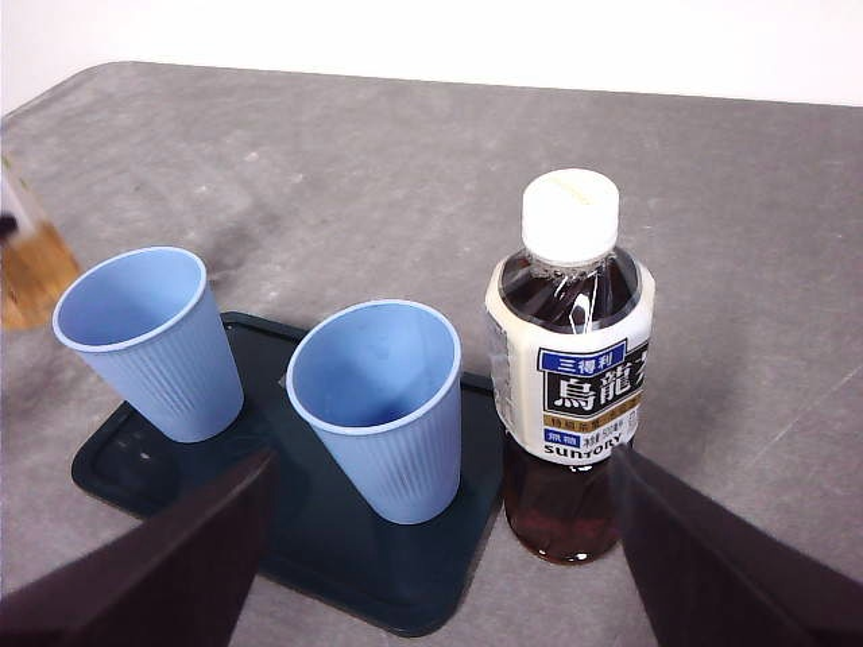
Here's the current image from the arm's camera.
Does reaching the dark oolong bottle located at (x=569, y=364) mean moving the hand left or right? Reply in plain English.
Answer: Right for the dark oolong bottle located at (x=569, y=364).
Tell me the along-axis distance from the gripper's tips to the dark oolong bottle located at (x=569, y=364). Reply in plain English.
Answer: About 3.3 in along the axis.
